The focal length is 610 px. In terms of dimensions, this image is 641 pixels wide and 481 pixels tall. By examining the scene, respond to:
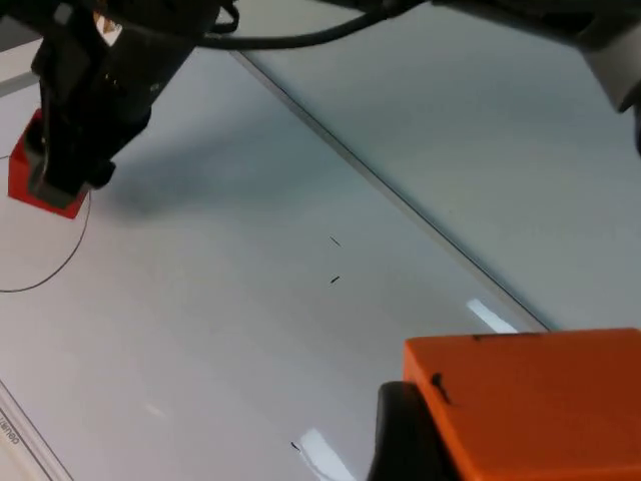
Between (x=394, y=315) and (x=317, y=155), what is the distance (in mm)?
188

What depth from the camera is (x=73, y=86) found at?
0.369 m

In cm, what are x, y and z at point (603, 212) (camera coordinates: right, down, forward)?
(29.9, -4.1, 66.2)

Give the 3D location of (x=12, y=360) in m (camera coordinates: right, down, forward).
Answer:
(-0.225, 0.079, 0.448)

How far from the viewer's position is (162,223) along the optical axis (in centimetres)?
53.8

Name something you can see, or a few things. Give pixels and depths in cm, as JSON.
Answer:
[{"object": "orange cube", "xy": [531, 400], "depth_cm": 10.4}]

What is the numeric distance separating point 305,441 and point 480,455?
38.1cm

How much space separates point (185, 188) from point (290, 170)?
0.342ft

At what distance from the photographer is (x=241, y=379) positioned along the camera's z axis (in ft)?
1.551

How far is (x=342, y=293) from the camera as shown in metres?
0.535

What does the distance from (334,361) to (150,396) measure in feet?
0.469

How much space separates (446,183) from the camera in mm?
642

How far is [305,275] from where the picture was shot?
1.765 ft

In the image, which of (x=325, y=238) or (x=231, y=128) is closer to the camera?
(x=325, y=238)

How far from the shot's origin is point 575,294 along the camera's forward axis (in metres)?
0.592

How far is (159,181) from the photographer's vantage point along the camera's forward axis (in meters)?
0.563

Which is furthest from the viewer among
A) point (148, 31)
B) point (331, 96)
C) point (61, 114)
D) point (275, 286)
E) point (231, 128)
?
point (331, 96)

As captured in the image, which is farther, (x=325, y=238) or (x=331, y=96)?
(x=331, y=96)
